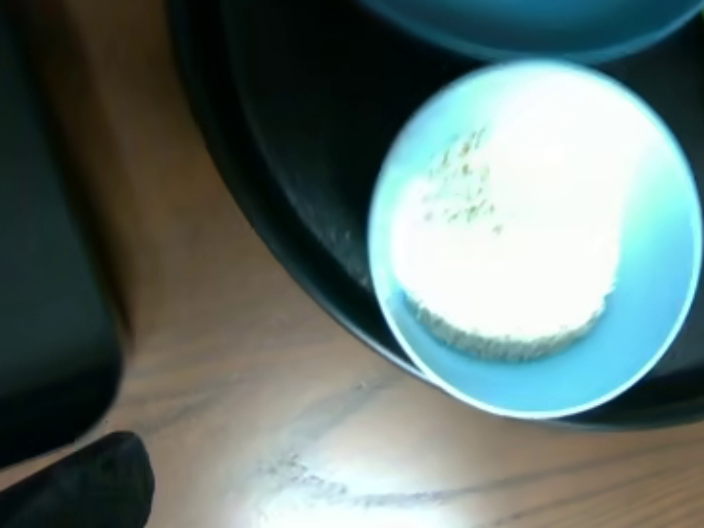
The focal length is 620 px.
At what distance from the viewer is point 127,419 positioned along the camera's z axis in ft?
0.784

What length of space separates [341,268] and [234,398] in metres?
0.062

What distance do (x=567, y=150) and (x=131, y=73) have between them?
0.165 m

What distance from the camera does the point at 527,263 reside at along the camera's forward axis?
246 millimetres

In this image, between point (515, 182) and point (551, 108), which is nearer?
point (551, 108)

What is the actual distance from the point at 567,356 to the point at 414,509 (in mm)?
86

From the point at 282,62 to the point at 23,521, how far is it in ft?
0.636

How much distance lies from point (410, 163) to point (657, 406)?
142 millimetres

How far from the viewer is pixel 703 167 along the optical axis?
0.253m

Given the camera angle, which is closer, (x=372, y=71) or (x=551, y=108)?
(x=551, y=108)

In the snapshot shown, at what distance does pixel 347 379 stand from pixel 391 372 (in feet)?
0.057

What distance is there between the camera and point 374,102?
0.241 m

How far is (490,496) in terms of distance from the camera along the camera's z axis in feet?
0.821

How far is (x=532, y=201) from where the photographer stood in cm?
24.6

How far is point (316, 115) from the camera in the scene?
0.786ft

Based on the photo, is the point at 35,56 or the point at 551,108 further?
the point at 35,56

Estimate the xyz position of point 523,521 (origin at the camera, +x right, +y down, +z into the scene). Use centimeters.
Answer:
(7.1, 10.6, 25.2)

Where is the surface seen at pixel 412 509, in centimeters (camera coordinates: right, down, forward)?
(2.5, 9.7, 24.8)

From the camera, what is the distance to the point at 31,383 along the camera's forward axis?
0.235 metres

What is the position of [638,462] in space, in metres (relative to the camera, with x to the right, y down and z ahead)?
(0.124, 0.086, 0.256)

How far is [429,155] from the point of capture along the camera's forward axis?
22.3 cm
